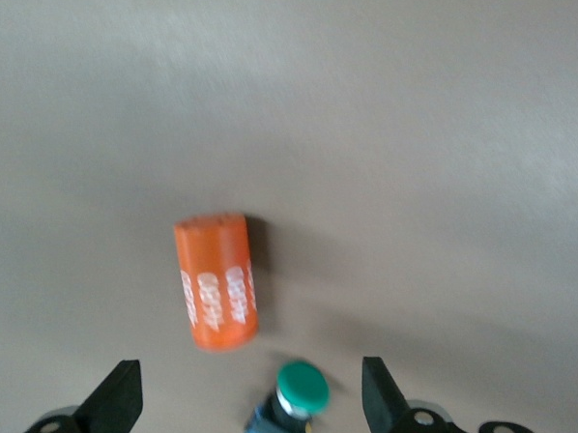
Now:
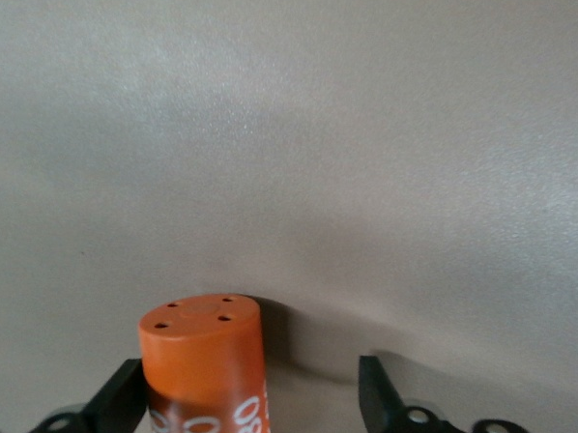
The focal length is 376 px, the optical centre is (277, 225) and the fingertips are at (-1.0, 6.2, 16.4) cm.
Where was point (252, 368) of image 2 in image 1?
[239, 251]
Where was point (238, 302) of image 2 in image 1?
[232, 215]
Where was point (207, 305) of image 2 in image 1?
[215, 215]
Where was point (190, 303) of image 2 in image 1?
[204, 216]
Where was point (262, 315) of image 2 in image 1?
[250, 224]
